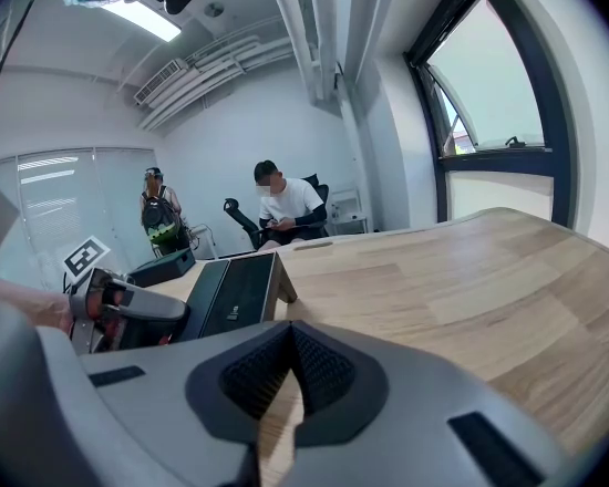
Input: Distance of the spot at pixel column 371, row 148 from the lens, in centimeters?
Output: 170.7 centimeters, roughly.
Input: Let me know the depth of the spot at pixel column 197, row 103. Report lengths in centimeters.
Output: It's about 190.2 centimeters away.
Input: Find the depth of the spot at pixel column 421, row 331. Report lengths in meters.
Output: 0.154 meters or so.
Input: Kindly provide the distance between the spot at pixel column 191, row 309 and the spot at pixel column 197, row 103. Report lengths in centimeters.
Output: I'd say 331.2 centimeters.
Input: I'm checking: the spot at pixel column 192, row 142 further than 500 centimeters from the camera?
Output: no
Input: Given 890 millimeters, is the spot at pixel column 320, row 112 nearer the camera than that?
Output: no
